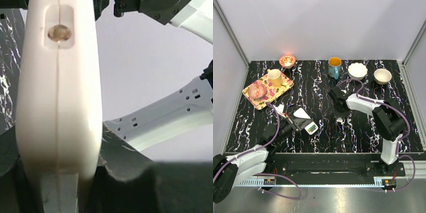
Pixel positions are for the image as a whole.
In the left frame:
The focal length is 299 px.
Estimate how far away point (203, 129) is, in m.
0.82
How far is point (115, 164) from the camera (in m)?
0.07
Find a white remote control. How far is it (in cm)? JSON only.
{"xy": [58, 107], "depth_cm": 5.5}
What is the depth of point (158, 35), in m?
0.78
